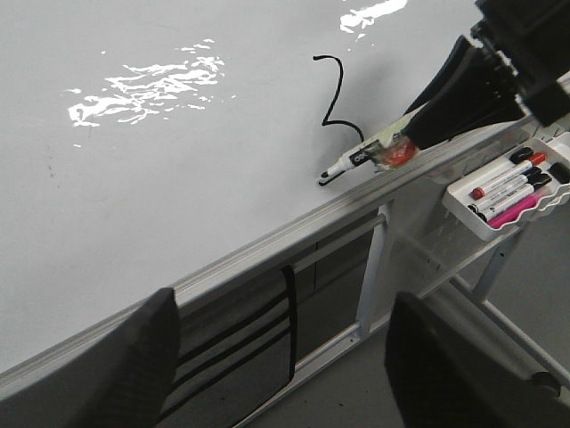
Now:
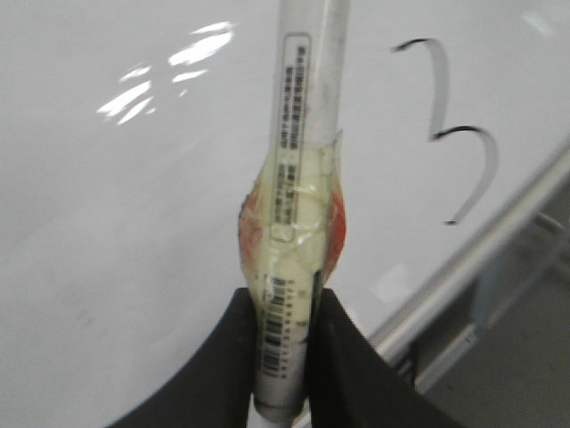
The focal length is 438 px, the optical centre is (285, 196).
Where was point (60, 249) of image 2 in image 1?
[54, 113]
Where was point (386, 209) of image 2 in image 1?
[282, 159]
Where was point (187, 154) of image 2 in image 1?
[152, 79]
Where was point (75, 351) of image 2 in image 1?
[46, 185]
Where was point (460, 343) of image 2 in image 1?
[347, 341]
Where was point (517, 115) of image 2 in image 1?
[386, 123]
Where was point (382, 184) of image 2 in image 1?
[282, 140]
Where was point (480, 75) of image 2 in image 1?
[362, 88]
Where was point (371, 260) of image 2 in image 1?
[265, 192]
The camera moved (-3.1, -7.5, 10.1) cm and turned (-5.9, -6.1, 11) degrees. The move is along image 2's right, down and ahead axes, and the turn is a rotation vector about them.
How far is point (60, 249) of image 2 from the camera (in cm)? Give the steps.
In image 1: (54, 113)
Lens distortion: small
Corrected for the turn = (54, 113) rotated by (5.9, 6.1, -11) degrees = (91, 111)
Shift in y = 111 - 249 = -138 px
Pixels from centre = 111 - 196 = -85 px
Depth = (focal length · move down - pixels from centre · move ahead) / shift = (438 · (-7.5) - (-85) · 10.1) / (-138) = (-3285 - (-858.5)) / (-138) = -2426.5 / (-138) = 17.6 cm
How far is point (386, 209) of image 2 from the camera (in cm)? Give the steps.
In image 1: (282, 159)
Lens distortion: small
Corrected for the turn = (282, 159) rotated by (5.9, 6.1, -11) degrees = (317, 110)
Shift in y = 110 - 209 = -99 px
Pixels from centre = 110 - 196 = -86 px
Depth = (focal length · move down - pixels from centre · move ahead) / shift = (438 · (-7.5) - (-86) · 10.1) / (-99) = (-3285 - (-868.6)) / (-99) = -2416.4 / (-99) = 24.4 cm
